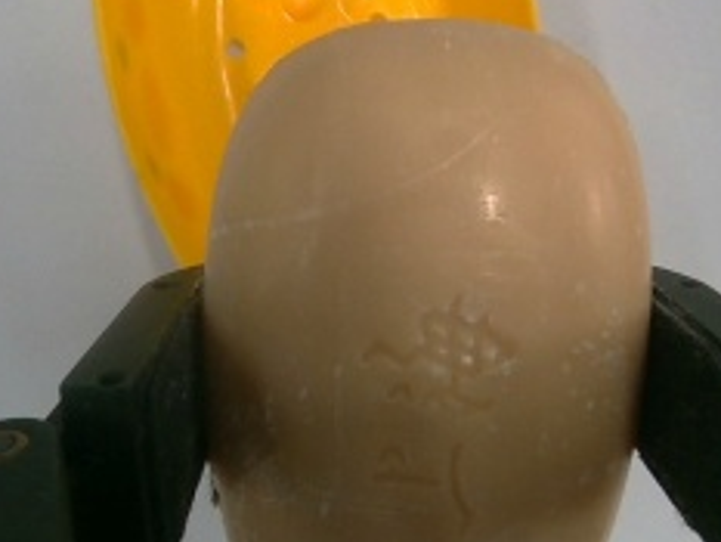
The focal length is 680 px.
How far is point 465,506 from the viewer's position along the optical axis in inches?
3.06

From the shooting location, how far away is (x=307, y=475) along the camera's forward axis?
0.080m

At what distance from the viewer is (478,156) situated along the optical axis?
73mm

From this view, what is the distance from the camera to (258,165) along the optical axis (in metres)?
0.079

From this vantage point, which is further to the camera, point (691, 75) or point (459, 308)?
point (691, 75)

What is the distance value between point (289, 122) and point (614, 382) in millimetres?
49

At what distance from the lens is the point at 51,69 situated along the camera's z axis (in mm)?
165

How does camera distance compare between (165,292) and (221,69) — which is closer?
(165,292)

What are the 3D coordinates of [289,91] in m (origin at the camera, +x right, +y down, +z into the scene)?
(-0.008, -0.021, 0.079)

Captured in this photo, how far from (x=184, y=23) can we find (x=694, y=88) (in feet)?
0.432

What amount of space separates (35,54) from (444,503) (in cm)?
14.8

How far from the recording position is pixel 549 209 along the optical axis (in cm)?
7.4

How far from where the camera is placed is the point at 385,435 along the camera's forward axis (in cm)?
7.6

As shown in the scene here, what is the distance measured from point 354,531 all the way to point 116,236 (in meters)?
0.118

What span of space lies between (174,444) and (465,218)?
1.64 inches

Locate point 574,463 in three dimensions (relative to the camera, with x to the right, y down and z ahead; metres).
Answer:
(0.026, 0.023, 0.080)

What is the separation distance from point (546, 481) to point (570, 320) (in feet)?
0.064

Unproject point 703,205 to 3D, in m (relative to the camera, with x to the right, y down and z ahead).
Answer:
(0.093, -0.018, 0.182)

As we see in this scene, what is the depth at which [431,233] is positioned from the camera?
72mm

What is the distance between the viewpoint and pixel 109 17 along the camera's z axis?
16.0 centimetres
